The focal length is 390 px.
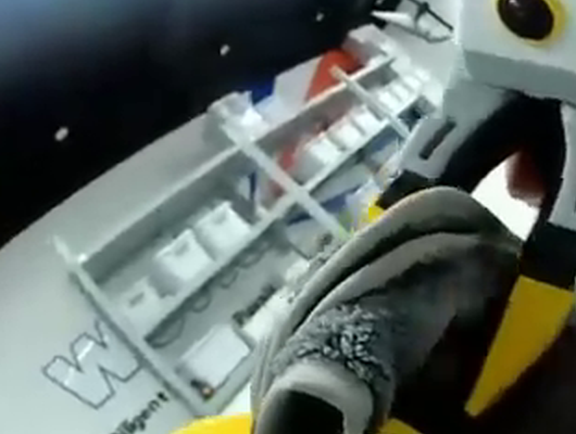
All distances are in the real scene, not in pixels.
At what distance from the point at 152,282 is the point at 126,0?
72.61 inches

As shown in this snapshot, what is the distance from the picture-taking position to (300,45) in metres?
4.34

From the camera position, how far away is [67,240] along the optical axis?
2677 mm

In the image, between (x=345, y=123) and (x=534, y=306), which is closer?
(x=534, y=306)

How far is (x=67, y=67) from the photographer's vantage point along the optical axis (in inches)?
83.43

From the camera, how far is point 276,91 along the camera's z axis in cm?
428.7

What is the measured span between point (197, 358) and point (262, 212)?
1270 millimetres

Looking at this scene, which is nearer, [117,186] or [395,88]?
[117,186]

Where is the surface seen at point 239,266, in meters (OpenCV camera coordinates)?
(-0.381, 0.386, 3.085)

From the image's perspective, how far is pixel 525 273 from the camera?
0.12 meters

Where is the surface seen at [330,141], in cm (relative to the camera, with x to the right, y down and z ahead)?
(36.2, -64.1, 330.6)

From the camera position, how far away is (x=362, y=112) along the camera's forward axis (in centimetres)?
369.0

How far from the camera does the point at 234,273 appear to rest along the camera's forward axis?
3043 mm

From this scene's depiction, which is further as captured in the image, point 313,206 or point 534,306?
point 313,206

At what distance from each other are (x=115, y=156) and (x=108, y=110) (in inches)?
19.60

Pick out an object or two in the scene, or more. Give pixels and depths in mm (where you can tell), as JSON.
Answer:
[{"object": "white rack", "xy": [223, 208], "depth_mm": 2538}, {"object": "lettered board", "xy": [4, 329], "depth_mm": 2158}, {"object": "grey towel", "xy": [428, 329]}]

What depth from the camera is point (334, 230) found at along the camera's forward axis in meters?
2.76

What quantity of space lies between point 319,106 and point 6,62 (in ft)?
8.91
